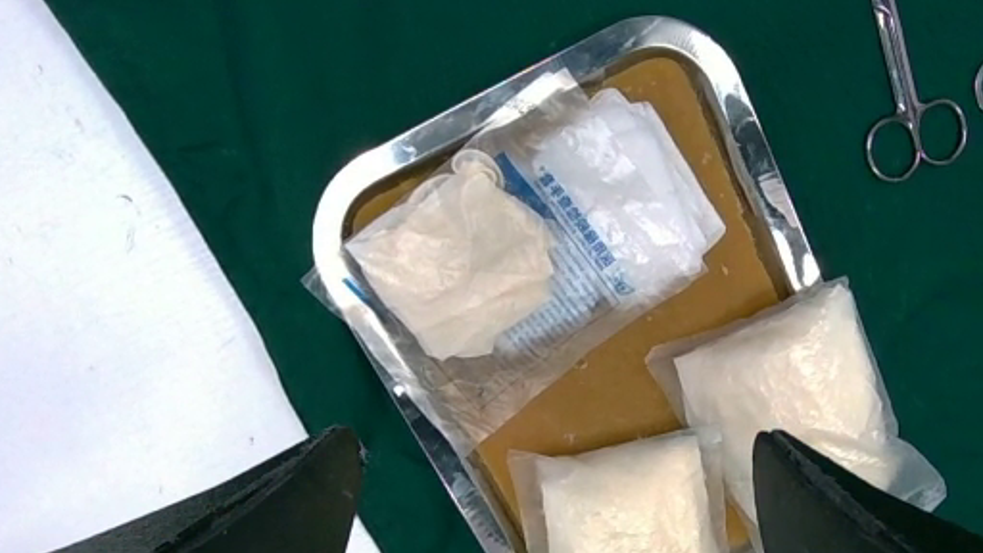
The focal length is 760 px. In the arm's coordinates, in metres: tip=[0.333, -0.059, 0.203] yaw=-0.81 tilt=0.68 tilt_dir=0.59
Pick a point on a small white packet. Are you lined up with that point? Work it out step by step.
Small white packet: at (623, 521)
Going straight down, the gripper lands at: (520, 311)
Error right in the picture ≈ 0.044 m
Error up in the picture ≈ -0.094 m
Picture right, in the arm's axes = (cos(yaw), sin(yaw)) = (cos(-0.81), sin(-0.81)) = (0.689, -0.724)
Picture up, in the arm's axes = (-sin(yaw), cos(yaw)) = (0.724, 0.689)
Move = error right · picture right + error up · picture up = 0.044 · (0.689, -0.724) + (-0.094) · (0.724, 0.689) = (-0.038, -0.097) m
Target = tip + move = (0.333, -0.059) + (-0.038, -0.097) = (0.295, -0.156) m
Distance to move = √((-0.038)² + (-0.097)²) = 0.104 m
Lined up (within 0.02 m)? 0.104 ≥ 0.02, so no
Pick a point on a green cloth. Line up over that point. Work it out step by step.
Green cloth: at (273, 31)
Going straight down, the gripper lands at: (520, 311)
Error right in the picture ≈ -0.094 m
Error up in the picture ≈ 0.109 m
Picture right, in the arm's axes = (cos(yaw), sin(yaw)) = (cos(-0.81), sin(-0.81)) = (0.689, -0.724)
Picture up, in the arm's axes = (-sin(yaw), cos(yaw)) = (0.724, 0.689)
Move = error right · picture right + error up · picture up = -0.094 · (0.689, -0.724) + 0.109 · (0.724, 0.689) = (0.014, 0.143) m
Target = tip + move = (0.333, -0.059) + (0.014, 0.143) = (0.347, 0.084) m
Distance to move = √(0.014² + 0.143²) = 0.144 m
Already lined up (within 0.02 m)? 0.144 ≥ 0.02, so no
